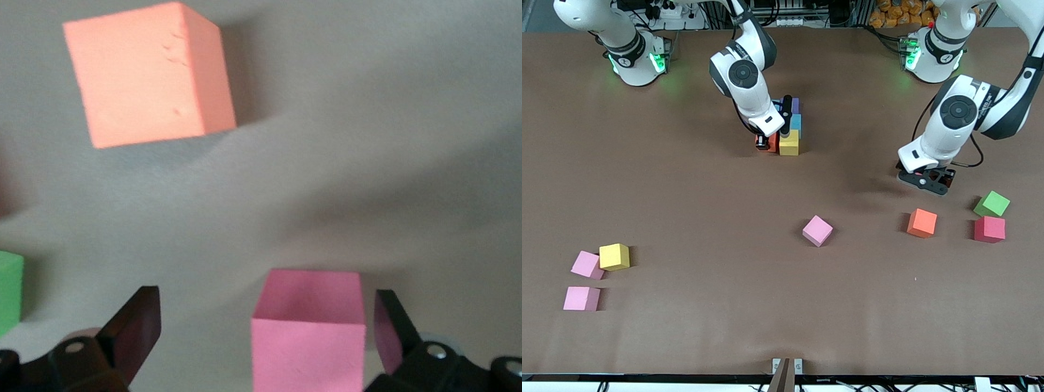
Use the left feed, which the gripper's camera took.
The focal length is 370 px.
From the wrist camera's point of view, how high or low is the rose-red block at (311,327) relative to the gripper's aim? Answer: down: 0.021 meters
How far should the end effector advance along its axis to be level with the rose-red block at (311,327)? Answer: around 0.022 meters
